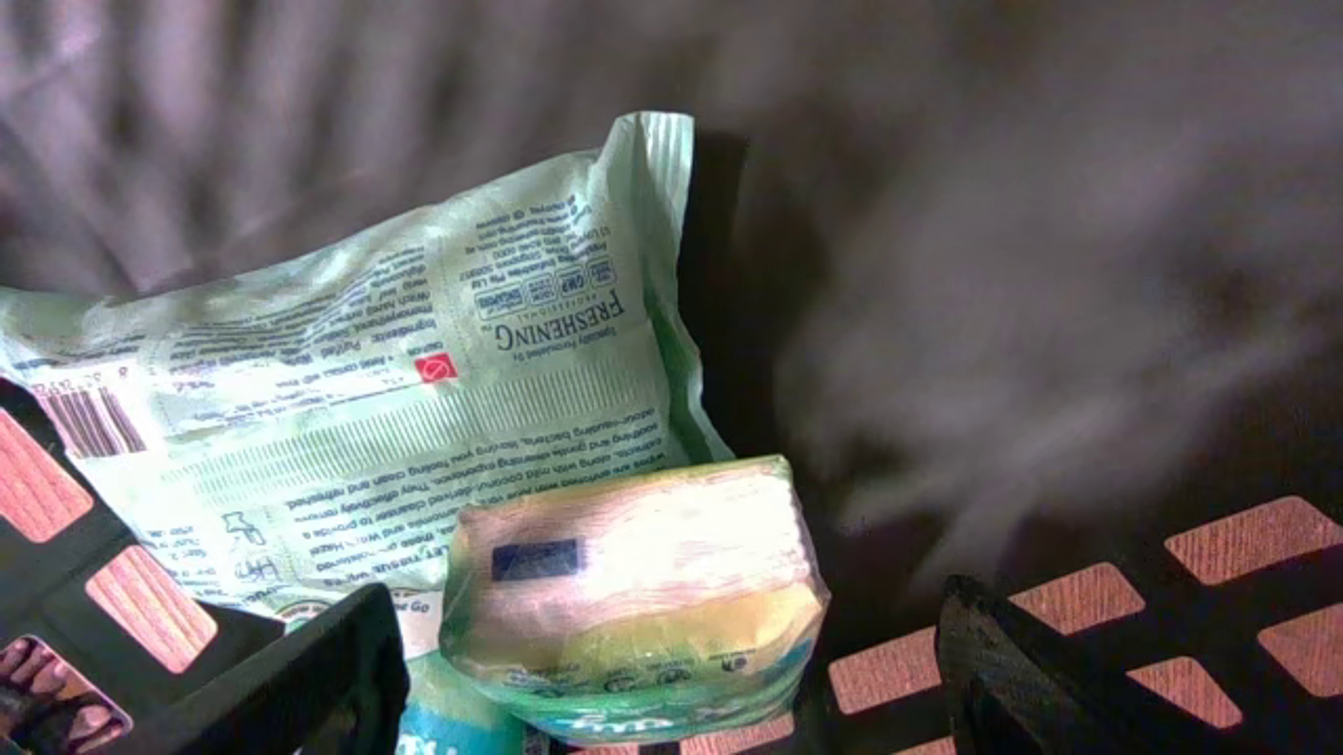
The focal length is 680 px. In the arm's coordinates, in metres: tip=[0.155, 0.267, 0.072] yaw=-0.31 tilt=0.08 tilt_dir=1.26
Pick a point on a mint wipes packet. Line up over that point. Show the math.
Mint wipes packet: at (441, 368)
Going straight down, the gripper lands at: (666, 620)
Error right in the image ≈ -0.034 m
Error up in the image ≈ 0.030 m
Image right, in the arm's axes = (cos(yaw), sin(yaw)) = (cos(-0.31), sin(-0.31)) = (0.952, -0.305)
Image up, in the arm's axes = (-sin(yaw), cos(yaw)) = (0.305, 0.952)
Move = error right · image right + error up · image up = -0.034 · (0.952, -0.305) + 0.030 · (0.305, 0.952) = (-0.023, 0.039) m
New position = tip + move = (0.155, 0.267) + (-0.023, 0.039) = (0.132, 0.306) m
Distance to move = √((-0.023)² + 0.039²) = 0.045 m
Lined up before moving (within 0.02 m)? 0.045 ≥ 0.02, so no
